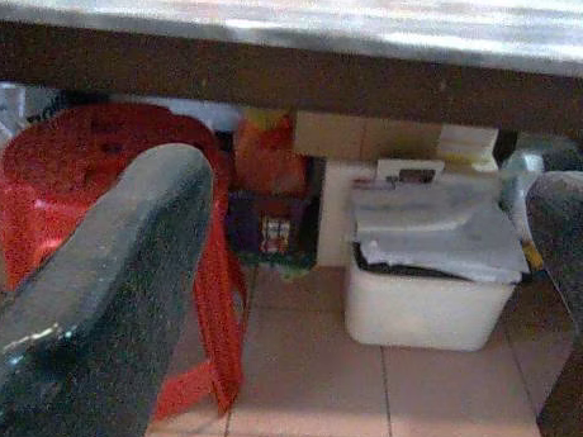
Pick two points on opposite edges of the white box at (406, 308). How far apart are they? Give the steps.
Actual size ≈ 27.7 cm
Edge pixels: (347, 299), (494, 322)
Size in pixels = √((494 - 347)² + (322 - 299)²) = 149 px
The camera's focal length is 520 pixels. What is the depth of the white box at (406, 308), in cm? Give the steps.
Distance from the camera = focal length · actual size / size in pixels = 520 · 27.7 / 149 = 96.7 cm
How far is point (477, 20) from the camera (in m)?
0.518
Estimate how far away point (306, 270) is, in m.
1.126
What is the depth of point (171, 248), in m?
0.079
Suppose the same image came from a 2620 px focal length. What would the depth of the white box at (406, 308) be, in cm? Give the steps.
Distance from the camera = focal length · actual size / size in pixels = 2620 · 27.7 / 149 = 487.1 cm
